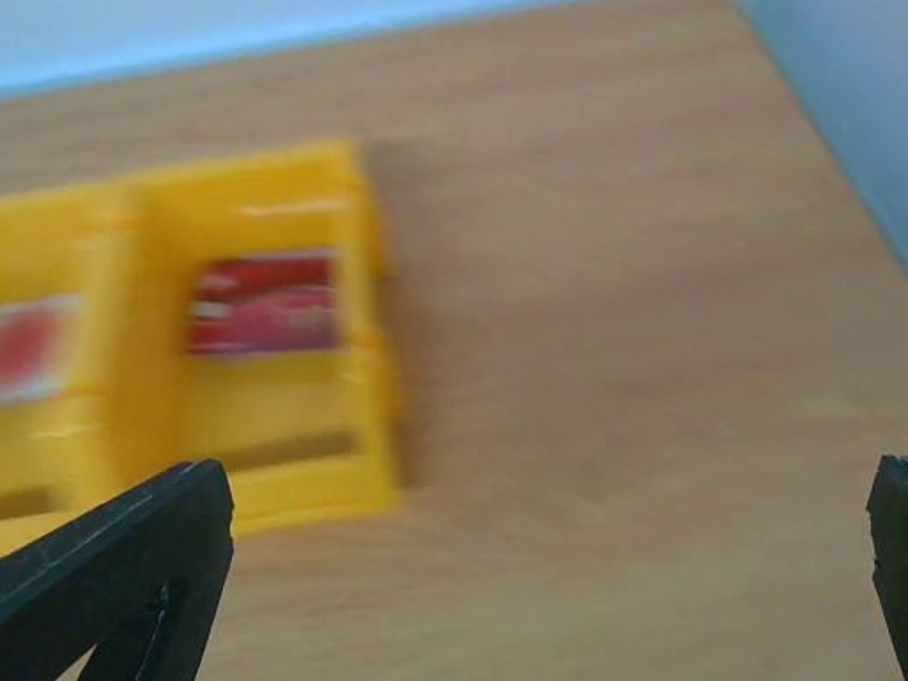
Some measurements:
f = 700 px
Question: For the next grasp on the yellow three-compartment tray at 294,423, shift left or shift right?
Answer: Left

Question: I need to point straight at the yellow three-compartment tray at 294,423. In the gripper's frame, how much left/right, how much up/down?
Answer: Left: 12.7 centimetres, then down: 15.5 centimetres

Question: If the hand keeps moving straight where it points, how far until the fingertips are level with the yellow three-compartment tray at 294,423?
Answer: 20.3 centimetres

